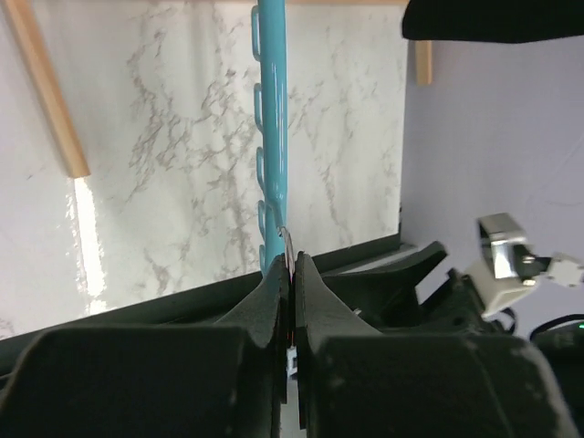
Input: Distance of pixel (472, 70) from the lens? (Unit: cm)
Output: Pixel (472, 70) sits about 59.4 cm away.
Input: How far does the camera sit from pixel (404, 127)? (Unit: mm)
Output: Somewhere near 644 mm.
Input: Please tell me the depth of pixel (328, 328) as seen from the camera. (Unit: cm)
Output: 7.7 cm from the camera.
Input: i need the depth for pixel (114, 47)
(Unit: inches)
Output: It's roughly 11.9 in from the lens.
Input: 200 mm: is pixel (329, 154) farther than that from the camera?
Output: Yes
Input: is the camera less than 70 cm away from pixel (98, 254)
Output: Yes
